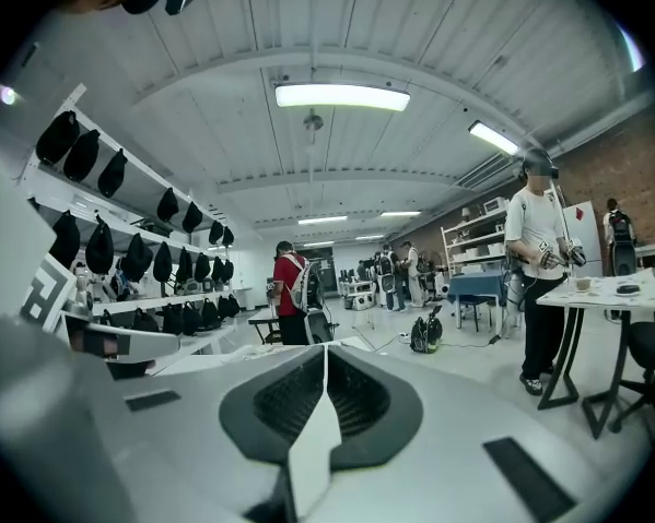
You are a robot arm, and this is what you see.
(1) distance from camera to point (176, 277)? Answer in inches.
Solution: 38.6 inches
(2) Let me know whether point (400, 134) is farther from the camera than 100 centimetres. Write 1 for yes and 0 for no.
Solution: 1
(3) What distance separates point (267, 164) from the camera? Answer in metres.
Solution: 2.308 metres
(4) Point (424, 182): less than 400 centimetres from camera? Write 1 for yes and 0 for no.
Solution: 1
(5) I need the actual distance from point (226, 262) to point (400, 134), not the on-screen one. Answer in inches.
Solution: 114.4 inches
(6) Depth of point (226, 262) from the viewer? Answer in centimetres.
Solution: 175.5 centimetres
